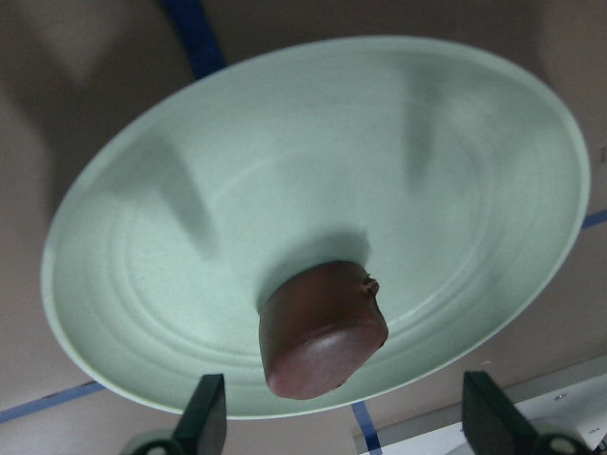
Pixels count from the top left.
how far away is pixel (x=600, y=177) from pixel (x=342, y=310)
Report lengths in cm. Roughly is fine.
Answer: 13
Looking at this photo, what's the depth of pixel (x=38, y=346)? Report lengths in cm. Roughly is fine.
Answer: 20
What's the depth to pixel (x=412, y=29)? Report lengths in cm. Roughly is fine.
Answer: 13
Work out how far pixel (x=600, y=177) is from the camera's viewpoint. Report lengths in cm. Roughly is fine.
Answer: 20
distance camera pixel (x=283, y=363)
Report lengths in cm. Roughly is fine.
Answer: 17
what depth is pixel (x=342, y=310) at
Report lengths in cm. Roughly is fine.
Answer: 17
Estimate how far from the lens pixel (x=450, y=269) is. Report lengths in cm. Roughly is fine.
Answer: 21
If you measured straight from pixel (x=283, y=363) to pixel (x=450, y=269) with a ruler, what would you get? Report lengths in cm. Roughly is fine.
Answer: 9
